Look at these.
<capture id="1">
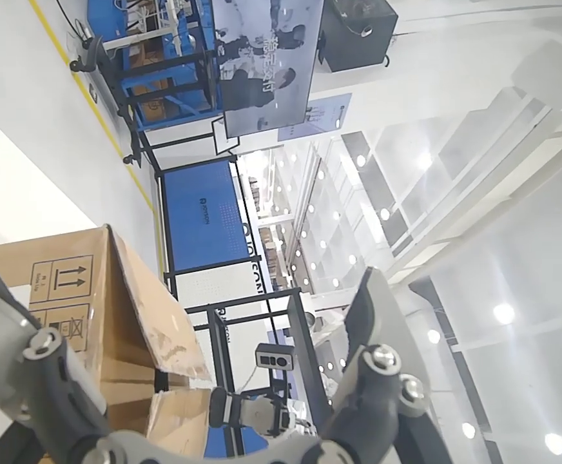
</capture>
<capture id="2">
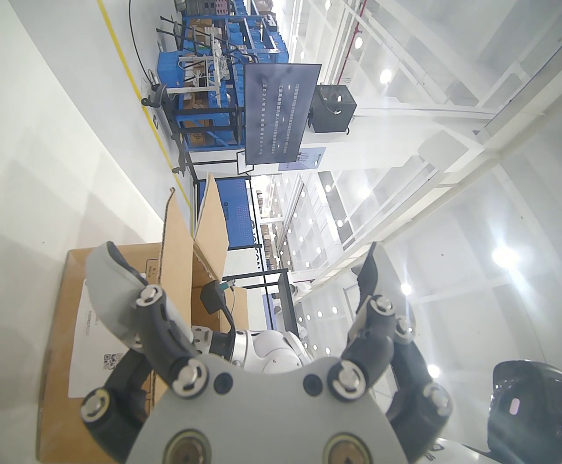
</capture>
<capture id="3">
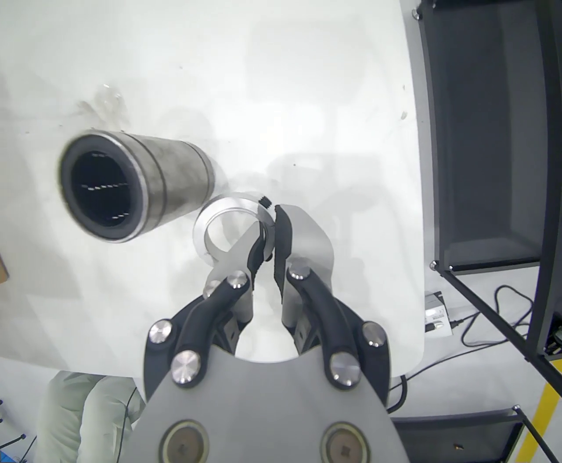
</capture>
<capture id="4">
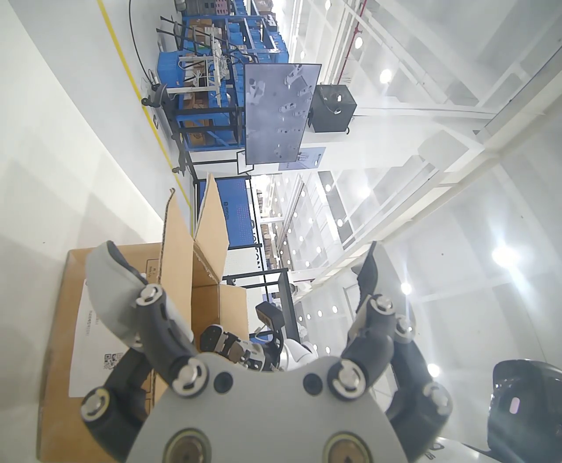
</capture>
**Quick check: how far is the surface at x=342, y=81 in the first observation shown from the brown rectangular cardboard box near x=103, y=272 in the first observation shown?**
I get 3.82 m.

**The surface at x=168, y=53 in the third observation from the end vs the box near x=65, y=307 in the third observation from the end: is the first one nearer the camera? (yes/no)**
No.

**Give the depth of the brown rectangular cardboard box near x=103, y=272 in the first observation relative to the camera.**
The camera is 0.20 m from the brown rectangular cardboard box near x=103, y=272 in the first observation.

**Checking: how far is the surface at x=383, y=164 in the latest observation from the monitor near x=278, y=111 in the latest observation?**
~2.66 m

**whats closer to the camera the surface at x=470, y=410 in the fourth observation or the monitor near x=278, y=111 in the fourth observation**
That would be the monitor near x=278, y=111 in the fourth observation.

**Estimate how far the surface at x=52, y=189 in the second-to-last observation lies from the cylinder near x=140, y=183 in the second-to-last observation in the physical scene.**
My estimate is 0.18 m.

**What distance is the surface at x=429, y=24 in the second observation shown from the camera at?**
Maybe 3.19 m.

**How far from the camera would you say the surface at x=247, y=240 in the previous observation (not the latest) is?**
Close to 0.11 m.

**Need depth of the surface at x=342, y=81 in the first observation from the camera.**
Close to 3.57 m.

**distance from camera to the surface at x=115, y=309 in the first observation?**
Estimated at 0.21 m.

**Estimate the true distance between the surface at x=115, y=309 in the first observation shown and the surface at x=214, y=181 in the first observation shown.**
Estimated: 3.89 m.

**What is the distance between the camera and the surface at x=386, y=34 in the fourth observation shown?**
Roughly 3.72 m.

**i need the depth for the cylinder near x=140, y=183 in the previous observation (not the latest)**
Depth: 0.09 m.

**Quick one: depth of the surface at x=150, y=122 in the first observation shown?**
Depth: 3.20 m.

